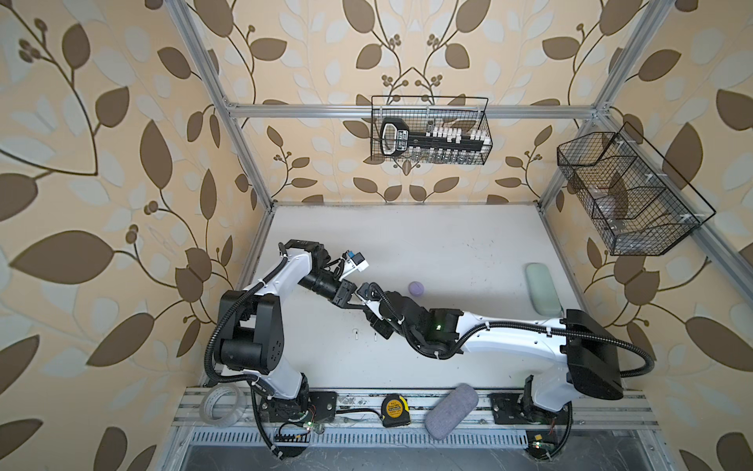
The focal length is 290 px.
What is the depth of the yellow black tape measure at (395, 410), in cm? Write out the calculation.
Real span ≈ 7.5 cm
Edge pixels: (380, 410), (410, 410)
Span in the image = 410 - 380 = 30 px
Depth = focal length × real span / span in the image = 290 × 7.5 / 30 = 72.5 cm
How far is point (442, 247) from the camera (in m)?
1.085
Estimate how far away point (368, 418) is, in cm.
74.1
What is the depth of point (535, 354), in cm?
46.0
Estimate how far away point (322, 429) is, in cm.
71.2
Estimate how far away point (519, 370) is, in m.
0.813
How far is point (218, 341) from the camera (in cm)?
46.4
